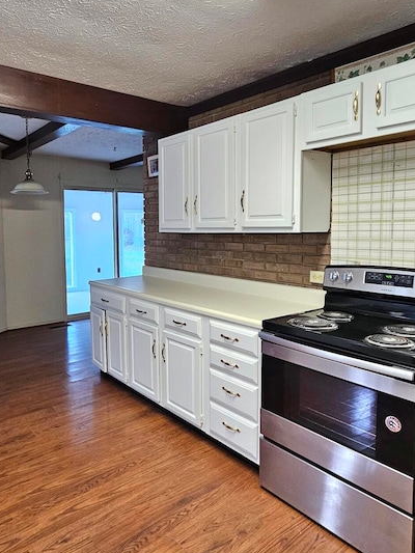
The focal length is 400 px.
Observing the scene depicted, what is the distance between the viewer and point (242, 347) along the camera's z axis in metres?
2.34

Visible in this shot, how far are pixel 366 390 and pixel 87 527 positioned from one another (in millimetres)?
1443

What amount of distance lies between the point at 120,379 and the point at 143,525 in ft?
5.06

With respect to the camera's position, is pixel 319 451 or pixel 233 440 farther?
pixel 233 440

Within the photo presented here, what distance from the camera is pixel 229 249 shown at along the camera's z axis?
3299 mm

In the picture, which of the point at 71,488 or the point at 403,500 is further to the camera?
the point at 71,488

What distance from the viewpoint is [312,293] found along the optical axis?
270 cm

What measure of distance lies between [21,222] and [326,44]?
15.3ft

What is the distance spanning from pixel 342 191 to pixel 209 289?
1310 millimetres

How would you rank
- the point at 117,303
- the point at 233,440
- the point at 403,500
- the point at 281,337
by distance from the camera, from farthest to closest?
the point at 117,303 > the point at 233,440 > the point at 281,337 > the point at 403,500

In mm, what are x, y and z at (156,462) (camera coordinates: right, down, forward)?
(-321, 1120, 2503)

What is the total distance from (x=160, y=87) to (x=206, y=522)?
2798 millimetres

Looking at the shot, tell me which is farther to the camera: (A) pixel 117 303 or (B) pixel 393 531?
(A) pixel 117 303

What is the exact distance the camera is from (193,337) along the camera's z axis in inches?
105

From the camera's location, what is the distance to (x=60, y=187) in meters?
5.85

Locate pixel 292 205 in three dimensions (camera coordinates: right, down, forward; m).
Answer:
(0.50, -0.43, 2.48)

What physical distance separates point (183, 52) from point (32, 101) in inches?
42.7

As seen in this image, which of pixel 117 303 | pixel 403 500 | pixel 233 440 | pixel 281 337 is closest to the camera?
pixel 403 500

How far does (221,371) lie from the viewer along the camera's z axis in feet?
8.21

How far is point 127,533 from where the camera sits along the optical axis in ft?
6.35

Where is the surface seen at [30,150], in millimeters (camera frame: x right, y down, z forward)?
(-2116, -1500, 4586)

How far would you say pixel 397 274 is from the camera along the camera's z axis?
2.22 m

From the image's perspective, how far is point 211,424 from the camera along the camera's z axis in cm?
262
